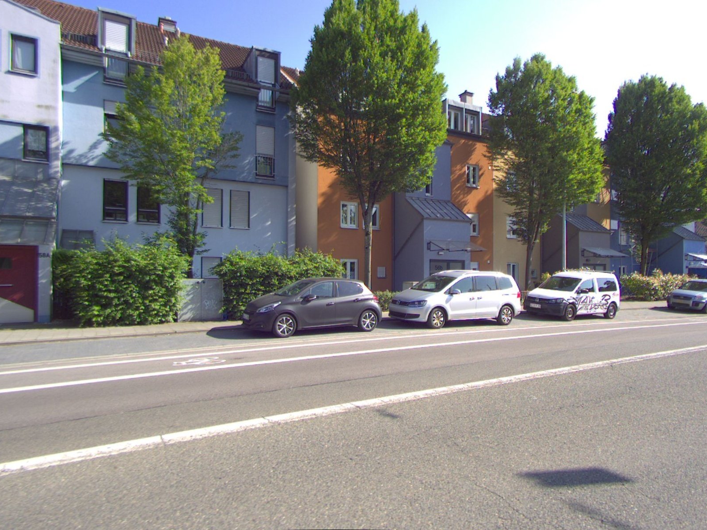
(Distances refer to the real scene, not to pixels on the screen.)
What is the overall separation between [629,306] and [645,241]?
564 inches

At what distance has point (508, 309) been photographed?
15.0 meters

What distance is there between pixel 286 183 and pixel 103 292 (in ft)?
30.0

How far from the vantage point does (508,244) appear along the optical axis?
26770mm

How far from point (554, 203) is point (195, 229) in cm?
1848

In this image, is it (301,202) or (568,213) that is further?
(568,213)

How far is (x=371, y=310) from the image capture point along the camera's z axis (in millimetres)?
12457

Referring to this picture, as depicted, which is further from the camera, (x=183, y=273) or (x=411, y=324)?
(x=183, y=273)

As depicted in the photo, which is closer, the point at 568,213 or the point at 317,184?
the point at 317,184

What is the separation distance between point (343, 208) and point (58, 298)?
15.5 m

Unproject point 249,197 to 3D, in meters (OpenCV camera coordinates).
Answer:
(-4.39, -2.73, 18.22)

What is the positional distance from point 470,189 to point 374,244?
7.27 metres

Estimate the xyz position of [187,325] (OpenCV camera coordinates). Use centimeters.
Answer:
(-456, 160, 1178)

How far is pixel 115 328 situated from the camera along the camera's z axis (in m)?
11.2

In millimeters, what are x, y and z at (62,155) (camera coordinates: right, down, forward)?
(-10085, -3643, 14735)

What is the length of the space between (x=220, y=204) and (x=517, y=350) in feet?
43.3

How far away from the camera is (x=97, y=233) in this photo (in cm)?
1548

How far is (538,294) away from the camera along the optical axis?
1677 cm

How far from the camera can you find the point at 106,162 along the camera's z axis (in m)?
15.4

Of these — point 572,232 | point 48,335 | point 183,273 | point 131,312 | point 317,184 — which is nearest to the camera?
point 48,335

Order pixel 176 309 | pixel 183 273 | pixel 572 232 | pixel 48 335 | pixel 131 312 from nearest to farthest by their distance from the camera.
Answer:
pixel 48 335 < pixel 131 312 < pixel 176 309 < pixel 183 273 < pixel 572 232

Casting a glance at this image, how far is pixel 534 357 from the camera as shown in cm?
763

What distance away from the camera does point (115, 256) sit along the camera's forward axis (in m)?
11.9
